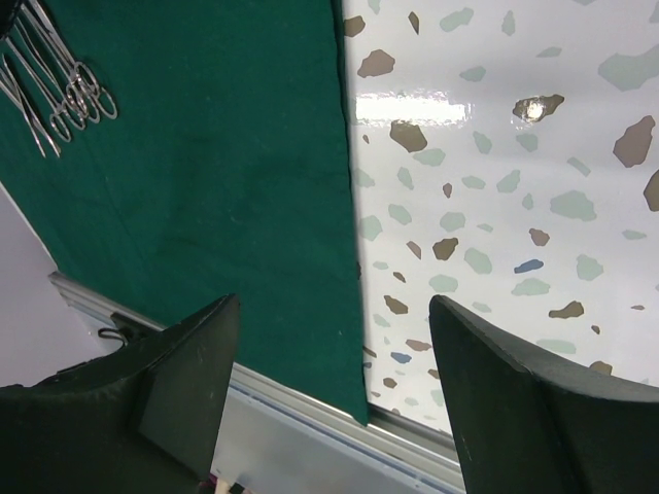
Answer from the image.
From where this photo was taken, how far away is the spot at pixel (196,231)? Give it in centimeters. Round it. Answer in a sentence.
Along the camera's viewing axis, the spot at pixel (196,231) is 37 cm out.
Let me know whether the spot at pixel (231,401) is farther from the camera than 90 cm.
No.
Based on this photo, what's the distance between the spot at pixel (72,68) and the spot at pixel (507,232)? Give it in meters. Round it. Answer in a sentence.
Measured point to point, the spot at pixel (72,68) and the spot at pixel (507,232) are 0.35 m apart.
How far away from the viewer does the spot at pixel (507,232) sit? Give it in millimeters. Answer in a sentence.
From the viewpoint of this photo, the spot at pixel (507,232) is 212 mm away.
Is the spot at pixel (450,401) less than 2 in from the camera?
No.
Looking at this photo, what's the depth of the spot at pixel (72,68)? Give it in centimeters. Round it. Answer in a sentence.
The spot at pixel (72,68) is at a depth of 32 cm.
